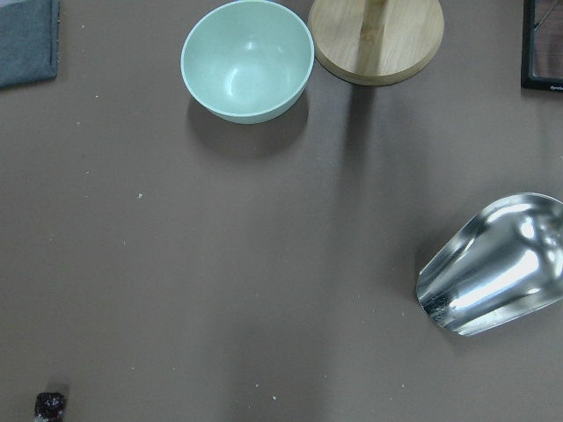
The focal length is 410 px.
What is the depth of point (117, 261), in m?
0.422
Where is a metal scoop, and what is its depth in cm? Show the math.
Pixel: (497, 272)
Edge pixels: (476, 215), (517, 317)
Size in the image = √((517 - 476)² + (317 - 215)²) = 110 px
Real size ≈ 9.3 cm
Distance from the camera = focal length × real size / size in the image = 410 × 9.3 / 110 = 34.7 cm
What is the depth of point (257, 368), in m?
0.383
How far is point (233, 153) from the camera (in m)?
0.439
